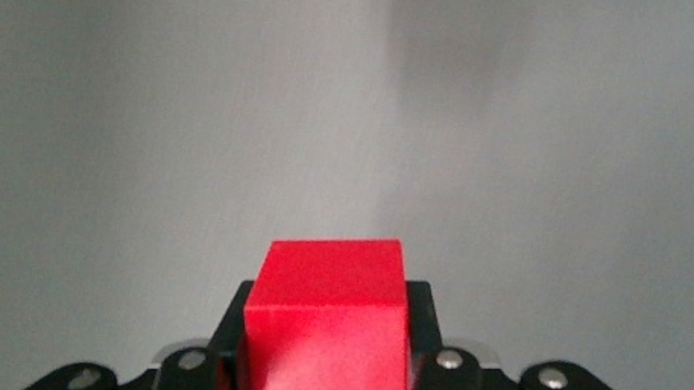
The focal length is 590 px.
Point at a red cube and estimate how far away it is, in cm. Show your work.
Position in the image: (328, 299)
Edge pixels: (248, 341), (407, 341)
Span in the image = 407 − 248 = 159 px
Physical span ≈ 3.5 cm
Depth = focal length × physical span / span in the image = 590 × 3.5 / 159 = 13.0 cm
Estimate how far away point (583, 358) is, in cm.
25.9
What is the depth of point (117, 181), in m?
0.27
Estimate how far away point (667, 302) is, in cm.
24.8
